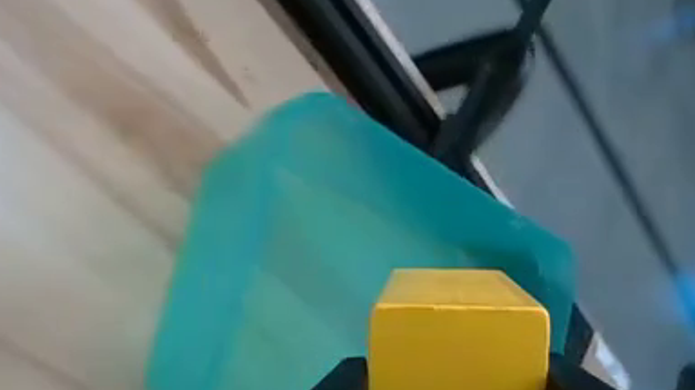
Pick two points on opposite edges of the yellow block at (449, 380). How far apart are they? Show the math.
Actual size ~ 2.8 cm
Edges: (369, 375), (545, 386)
Size in pixels = sqrt((545 - 369)**2 + (386 - 375)**2) = 176 px
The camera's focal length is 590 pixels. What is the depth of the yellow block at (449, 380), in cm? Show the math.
Distance from the camera = focal length * actual size / size in pixels = 590 * 2.8 / 176 = 9.4 cm
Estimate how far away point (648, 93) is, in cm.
241.7
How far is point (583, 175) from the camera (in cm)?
208.4
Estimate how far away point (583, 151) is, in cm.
207.8
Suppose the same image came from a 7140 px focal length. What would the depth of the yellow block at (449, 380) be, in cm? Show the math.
Distance from the camera = focal length * actual size / size in pixels = 7140 * 2.8 / 176 = 113.6 cm
